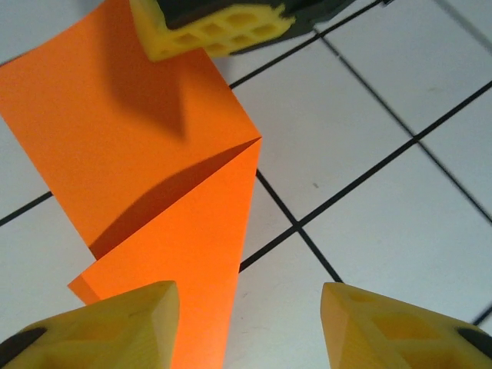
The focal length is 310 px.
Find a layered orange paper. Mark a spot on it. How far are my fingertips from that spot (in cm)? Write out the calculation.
Where the fingertips would meet: at (249, 296), depth ≈ 9.4 cm
Layered orange paper: at (144, 147), depth ≈ 12.7 cm
Ahead = object depth − fingertip depth = 12.7 − 9.4 = 3.3 cm
Right of the fingertips ≈ -4.4 cm
Down from the fingertips ≈ -5.0 cm
Distance = √(ahead² + right² + down²) = √(3.3² + (-4.4)² + (-5.0)²) = 7.4 cm
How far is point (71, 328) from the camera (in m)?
0.065
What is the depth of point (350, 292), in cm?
8.1
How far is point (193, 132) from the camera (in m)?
0.127
